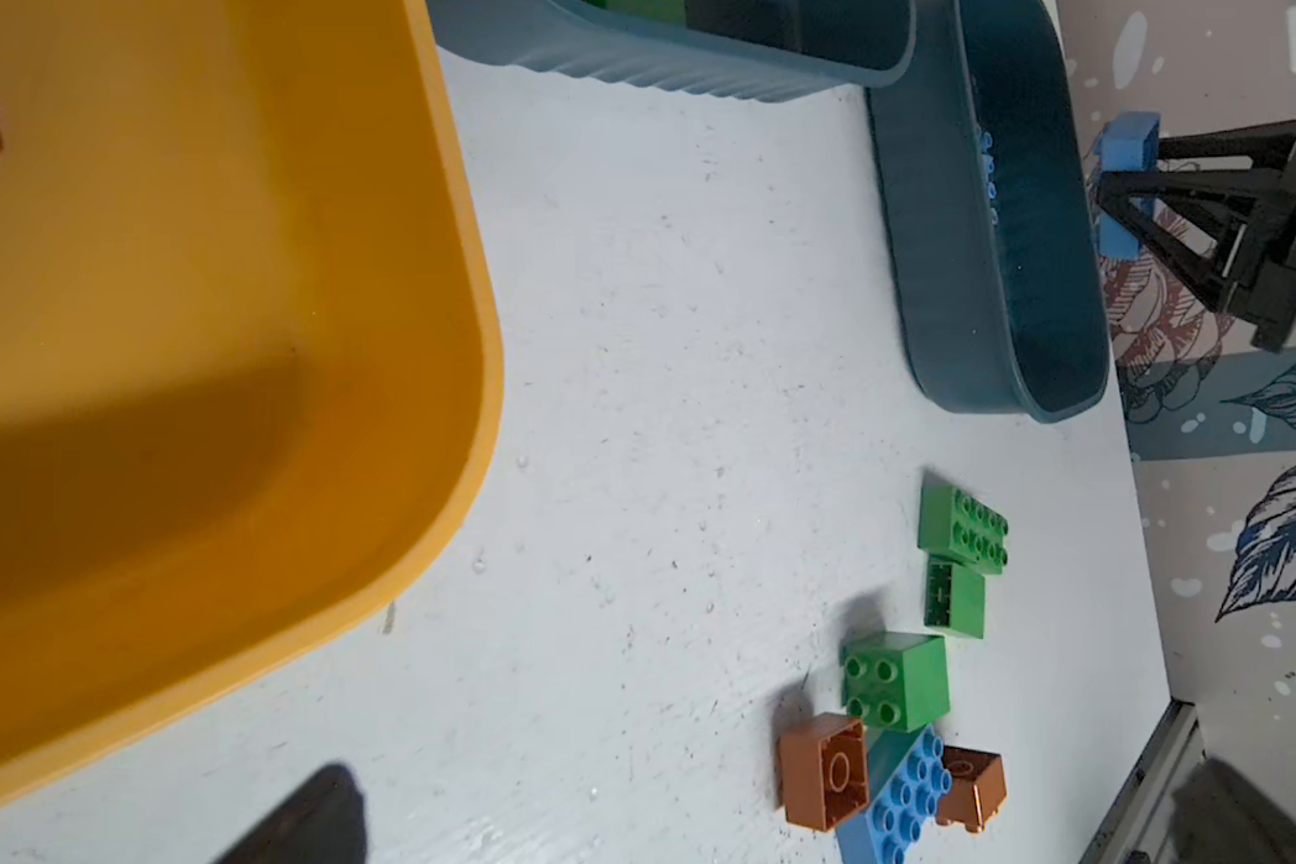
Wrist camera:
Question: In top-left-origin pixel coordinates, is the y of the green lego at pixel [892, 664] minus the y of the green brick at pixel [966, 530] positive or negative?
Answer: Positive.

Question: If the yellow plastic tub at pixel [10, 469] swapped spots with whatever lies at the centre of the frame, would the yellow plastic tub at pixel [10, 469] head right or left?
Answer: Right.

